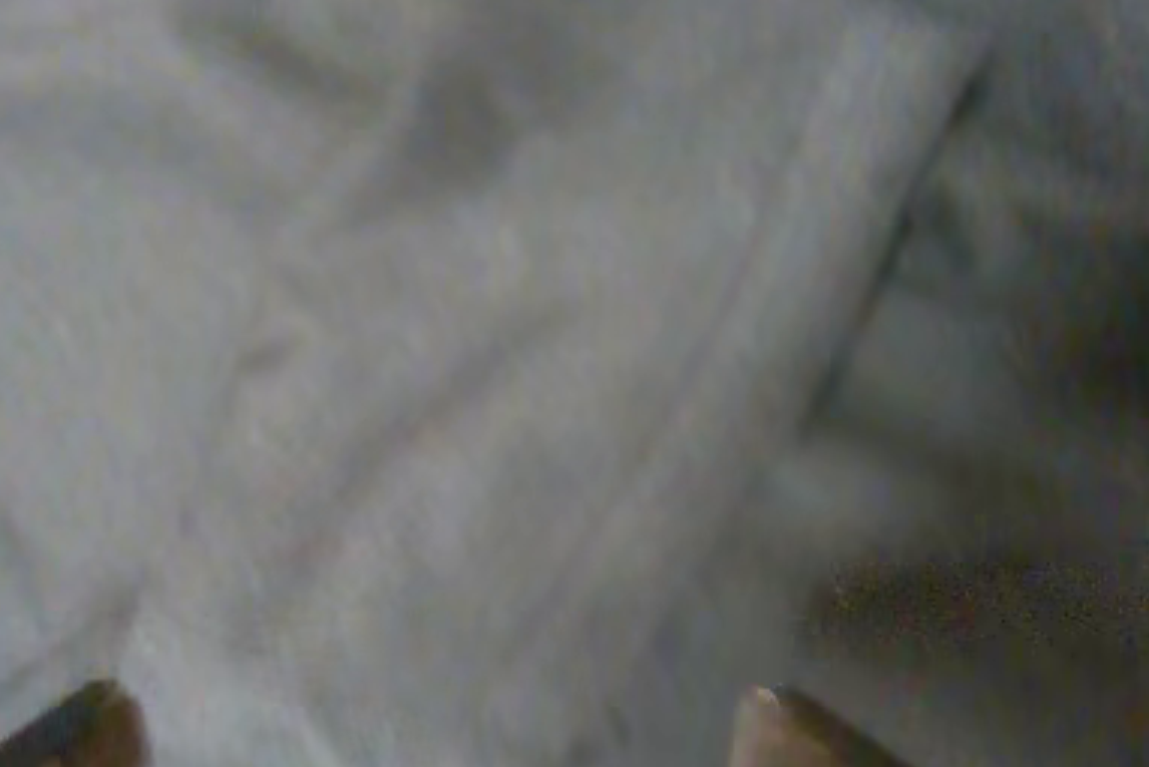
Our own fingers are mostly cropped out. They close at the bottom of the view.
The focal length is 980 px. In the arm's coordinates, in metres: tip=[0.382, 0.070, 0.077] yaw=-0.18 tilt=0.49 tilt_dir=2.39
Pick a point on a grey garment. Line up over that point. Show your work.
Grey garment: at (254, 347)
Going straight down, the gripper lands at: (636, 506)
Gap right in the picture ~ -0.080 m
Gap up in the picture ~ 0.022 m
Picture right, in the arm's axes = (cos(yaw), sin(yaw)) = (cos(-0.18), sin(-0.18)) = (0.984, -0.179)
Picture up, in the arm's axes = (-sin(yaw), cos(yaw)) = (0.179, 0.984)
Move = gap right * picture right + gap up * picture up = -0.080 * (0.984, -0.179) + 0.022 * (0.179, 0.984) = (-0.075, 0.036) m
New position = tip + move = (0.382, 0.070) + (-0.075, 0.036) = (0.307, 0.106) m
Distance to move = sqrt((-0.075)**2 + 0.036**2) = 0.083 m
Lined up already (within 0.02 m)? 0.083 >= 0.02, so no
